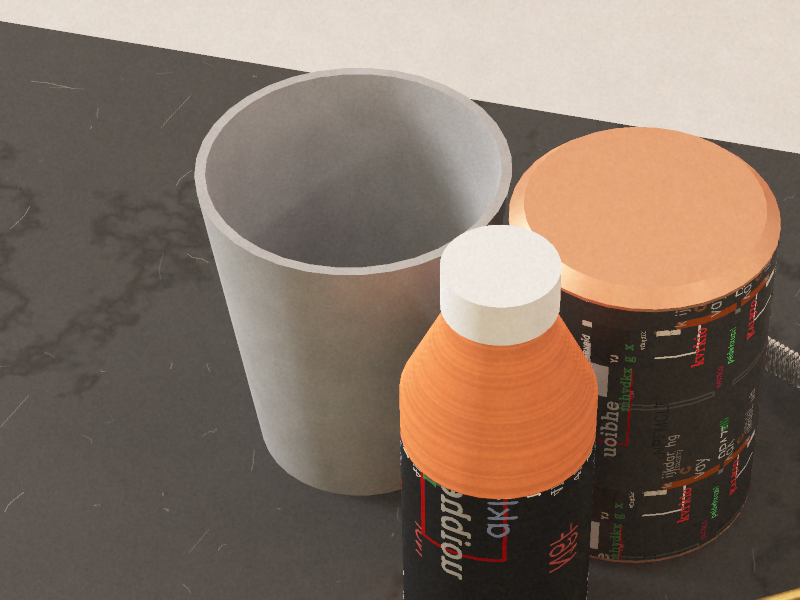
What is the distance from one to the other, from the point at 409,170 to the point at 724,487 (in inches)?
5.24

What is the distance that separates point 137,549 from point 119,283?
0.379 ft

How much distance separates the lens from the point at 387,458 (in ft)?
2.438

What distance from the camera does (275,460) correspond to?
76.7 centimetres

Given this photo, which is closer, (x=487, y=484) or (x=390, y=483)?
(x=487, y=484)

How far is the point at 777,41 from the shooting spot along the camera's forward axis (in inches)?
82.38

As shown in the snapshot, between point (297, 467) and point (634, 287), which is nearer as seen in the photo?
point (634, 287)

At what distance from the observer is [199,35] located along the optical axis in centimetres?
211.0

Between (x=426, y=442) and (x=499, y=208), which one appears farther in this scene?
(x=499, y=208)

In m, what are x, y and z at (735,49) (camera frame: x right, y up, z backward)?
(0.278, 0.208, -2.085)

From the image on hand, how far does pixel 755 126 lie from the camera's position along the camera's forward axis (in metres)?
2.013

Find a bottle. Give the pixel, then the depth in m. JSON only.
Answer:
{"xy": [497, 431], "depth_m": 0.629}

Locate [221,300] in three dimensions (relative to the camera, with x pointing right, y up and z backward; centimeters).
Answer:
(-5.8, 0.0, -81.9)

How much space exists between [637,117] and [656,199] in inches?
53.11

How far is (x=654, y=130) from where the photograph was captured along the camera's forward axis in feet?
2.318

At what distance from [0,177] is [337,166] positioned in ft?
0.528

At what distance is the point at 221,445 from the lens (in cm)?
77.2

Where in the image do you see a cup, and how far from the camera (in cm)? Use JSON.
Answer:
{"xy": [342, 206], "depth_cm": 76.5}

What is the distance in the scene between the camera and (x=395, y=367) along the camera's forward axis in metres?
0.710
